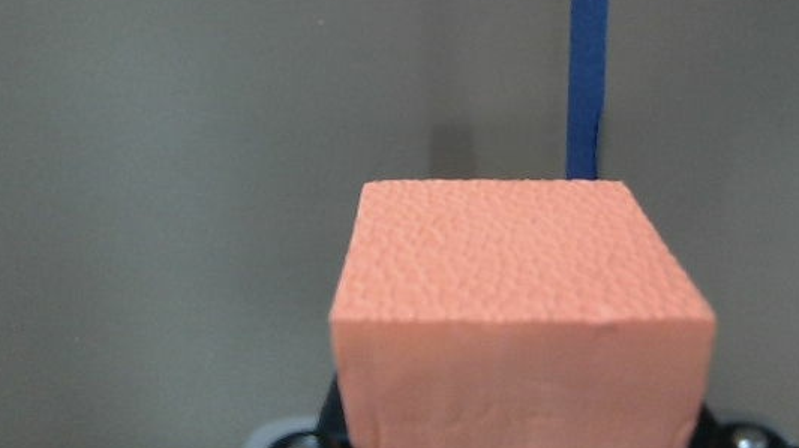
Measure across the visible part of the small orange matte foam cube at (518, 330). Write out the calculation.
Real size ~ 6.1 cm
Edges: (332, 330), (714, 330)
Size in the image = 714 - 332 = 382 px
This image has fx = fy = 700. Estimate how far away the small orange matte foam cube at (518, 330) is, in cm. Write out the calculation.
Depth = focal length * real size / size in the image = 700 * 6.1 / 382 = 11.2 cm
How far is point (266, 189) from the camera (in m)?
0.199
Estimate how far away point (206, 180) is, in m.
0.199
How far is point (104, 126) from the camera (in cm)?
19.7
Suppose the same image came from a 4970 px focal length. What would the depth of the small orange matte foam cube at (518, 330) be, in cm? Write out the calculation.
Depth = focal length * real size / size in the image = 4970 * 6.1 / 382 = 79.4 cm
